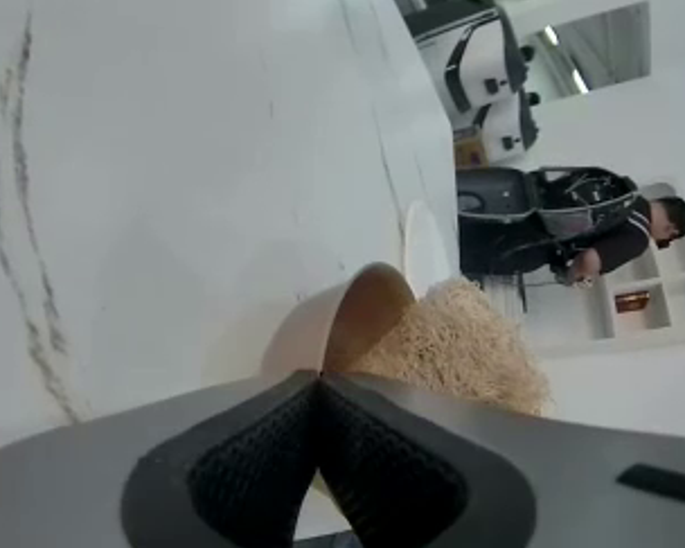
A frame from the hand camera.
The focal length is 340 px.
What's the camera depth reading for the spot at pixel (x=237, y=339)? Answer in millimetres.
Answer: About 147 millimeters.
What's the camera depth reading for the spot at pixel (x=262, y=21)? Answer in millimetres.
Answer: About 173 millimeters.
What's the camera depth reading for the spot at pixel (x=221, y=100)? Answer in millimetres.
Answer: About 144 millimeters.
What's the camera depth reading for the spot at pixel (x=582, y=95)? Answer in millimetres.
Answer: About 2525 millimeters.
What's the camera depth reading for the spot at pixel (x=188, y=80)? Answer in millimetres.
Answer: About 126 millimeters.
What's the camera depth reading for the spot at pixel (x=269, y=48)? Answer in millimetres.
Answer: About 178 millimeters.
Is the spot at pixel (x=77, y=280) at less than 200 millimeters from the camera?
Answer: Yes.
